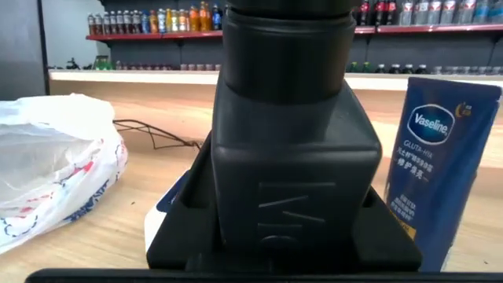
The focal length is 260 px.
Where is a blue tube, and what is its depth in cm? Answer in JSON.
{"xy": [440, 157], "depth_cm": 19.7}
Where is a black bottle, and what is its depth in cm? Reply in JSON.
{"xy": [287, 149], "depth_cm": 5.6}
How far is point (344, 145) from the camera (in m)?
0.056
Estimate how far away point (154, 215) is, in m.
0.266
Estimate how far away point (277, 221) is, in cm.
6.7
